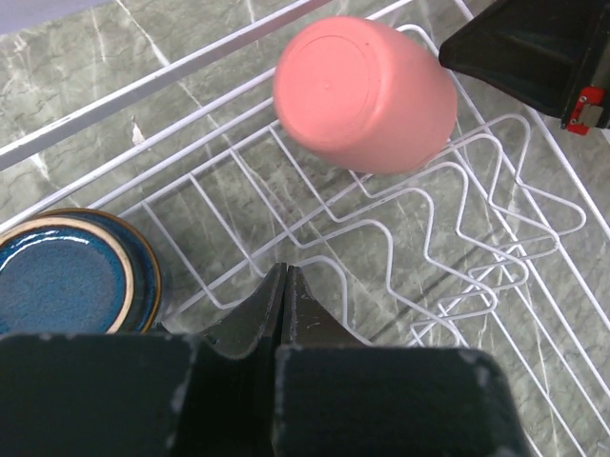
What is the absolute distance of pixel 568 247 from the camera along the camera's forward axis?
0.33 metres

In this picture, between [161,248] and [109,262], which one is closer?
[109,262]

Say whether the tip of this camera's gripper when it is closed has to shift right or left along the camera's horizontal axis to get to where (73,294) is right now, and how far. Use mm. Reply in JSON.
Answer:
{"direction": "left", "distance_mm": 73}

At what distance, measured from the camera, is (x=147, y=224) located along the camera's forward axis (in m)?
0.23

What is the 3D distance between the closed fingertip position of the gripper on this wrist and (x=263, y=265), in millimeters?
104

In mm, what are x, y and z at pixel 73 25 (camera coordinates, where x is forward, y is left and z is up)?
(234, 146, 131)

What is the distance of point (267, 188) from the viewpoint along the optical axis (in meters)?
0.26

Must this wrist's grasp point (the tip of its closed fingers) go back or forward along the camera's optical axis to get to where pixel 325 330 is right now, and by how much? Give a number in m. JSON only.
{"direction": "back", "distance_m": 0.066}

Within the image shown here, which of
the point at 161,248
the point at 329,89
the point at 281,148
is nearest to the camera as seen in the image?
the point at 329,89

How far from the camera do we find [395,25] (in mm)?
299

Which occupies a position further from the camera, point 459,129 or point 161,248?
point 459,129

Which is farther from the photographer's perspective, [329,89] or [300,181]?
[300,181]

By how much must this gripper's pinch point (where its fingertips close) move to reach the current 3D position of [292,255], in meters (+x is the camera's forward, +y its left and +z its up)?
(0.108, 0.002, 0.001)

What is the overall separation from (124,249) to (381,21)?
27.0cm

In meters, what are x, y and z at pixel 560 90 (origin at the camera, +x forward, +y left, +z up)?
(0.165, -0.115, 0.063)

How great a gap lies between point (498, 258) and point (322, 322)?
0.868ft

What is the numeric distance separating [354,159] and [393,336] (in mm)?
152

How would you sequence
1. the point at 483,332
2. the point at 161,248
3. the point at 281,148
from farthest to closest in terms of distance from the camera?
the point at 483,332, the point at 281,148, the point at 161,248

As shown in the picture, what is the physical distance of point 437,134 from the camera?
0.655 ft

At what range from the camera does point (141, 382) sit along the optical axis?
0.03 metres

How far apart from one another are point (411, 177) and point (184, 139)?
168 millimetres

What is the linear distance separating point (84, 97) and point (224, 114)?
0.284ft

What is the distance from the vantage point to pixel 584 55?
5.55 inches

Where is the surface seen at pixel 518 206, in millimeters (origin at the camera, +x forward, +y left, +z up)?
(314, -182, 21)

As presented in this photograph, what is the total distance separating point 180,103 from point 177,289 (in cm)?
12.3

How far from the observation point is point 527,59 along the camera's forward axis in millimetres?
174

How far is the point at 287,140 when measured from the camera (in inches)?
10.41
